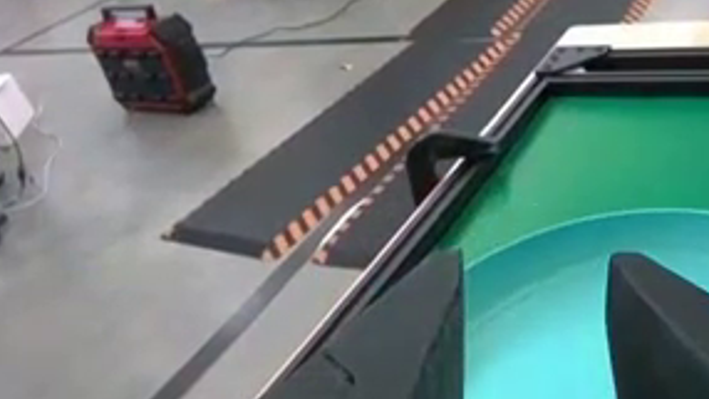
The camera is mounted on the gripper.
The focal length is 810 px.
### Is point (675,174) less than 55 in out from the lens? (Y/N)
Y

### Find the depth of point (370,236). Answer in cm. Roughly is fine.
228 cm

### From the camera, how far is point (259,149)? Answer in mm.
2991 mm

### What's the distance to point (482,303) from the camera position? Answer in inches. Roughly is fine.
19 in

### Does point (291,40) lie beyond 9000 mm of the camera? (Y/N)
N

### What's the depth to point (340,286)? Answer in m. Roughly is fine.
2.14 m

